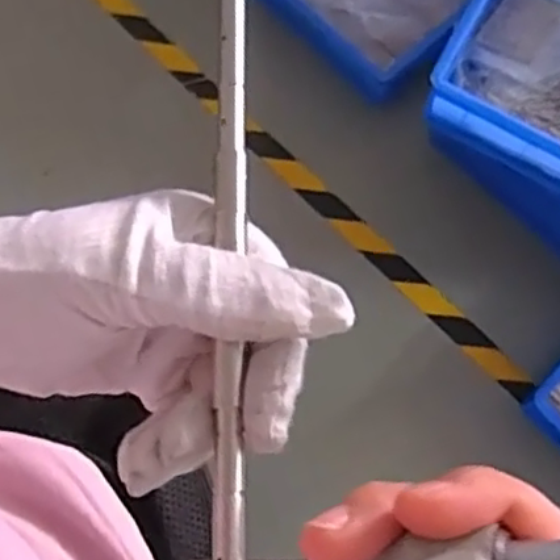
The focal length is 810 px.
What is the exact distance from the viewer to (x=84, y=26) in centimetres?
144.9

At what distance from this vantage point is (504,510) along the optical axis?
0.176m

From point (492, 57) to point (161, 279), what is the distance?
3.302ft

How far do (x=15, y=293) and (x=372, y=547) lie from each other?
0.374ft

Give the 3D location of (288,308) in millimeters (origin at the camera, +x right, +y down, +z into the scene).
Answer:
(2, 7, 210)

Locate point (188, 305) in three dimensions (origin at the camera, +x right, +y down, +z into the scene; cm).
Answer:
(-2.3, 0.7, 20.8)

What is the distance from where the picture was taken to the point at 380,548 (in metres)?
0.182

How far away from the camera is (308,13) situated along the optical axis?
133.3cm

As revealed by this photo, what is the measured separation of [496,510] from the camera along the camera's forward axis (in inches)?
6.87

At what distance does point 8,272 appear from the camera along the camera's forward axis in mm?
220

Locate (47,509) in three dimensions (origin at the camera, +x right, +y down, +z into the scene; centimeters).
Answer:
(-11.3, 11.2, 40.1)

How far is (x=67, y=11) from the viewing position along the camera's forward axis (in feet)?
4.743

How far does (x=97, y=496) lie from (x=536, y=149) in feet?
2.754

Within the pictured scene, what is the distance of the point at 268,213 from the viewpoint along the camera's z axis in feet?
4.489

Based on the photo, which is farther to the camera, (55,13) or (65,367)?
(55,13)

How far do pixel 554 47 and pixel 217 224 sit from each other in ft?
3.219

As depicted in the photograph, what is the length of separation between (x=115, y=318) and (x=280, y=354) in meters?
0.045

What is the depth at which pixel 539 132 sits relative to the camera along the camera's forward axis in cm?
107.2

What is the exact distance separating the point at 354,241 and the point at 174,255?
113.4 centimetres
